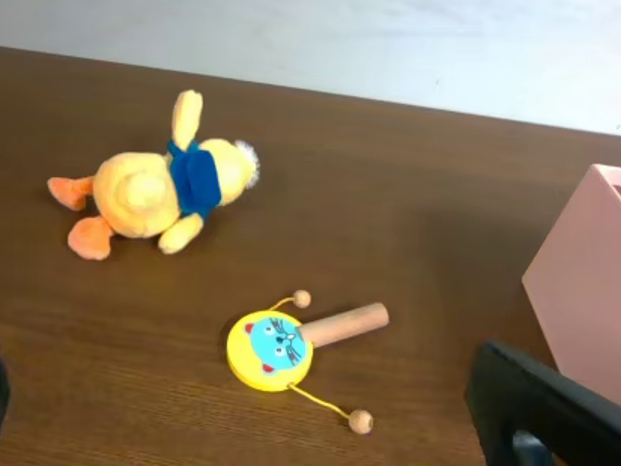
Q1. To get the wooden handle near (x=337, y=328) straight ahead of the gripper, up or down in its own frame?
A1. In gripper coordinates, pointing straight at the wooden handle near (x=337, y=328) requires the gripper to move down.

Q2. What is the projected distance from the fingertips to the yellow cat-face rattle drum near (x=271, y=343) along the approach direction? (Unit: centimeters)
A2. Around 15 centimeters to go.

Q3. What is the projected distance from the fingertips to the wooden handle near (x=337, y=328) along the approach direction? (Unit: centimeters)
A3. Around 16 centimeters to go.

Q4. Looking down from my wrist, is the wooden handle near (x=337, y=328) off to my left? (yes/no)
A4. No.

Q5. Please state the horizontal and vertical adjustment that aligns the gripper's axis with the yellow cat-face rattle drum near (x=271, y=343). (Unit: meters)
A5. To center the yellow cat-face rattle drum near (x=271, y=343) on the tool axis, the gripper moves 0.02 meters right and 0.13 meters down.

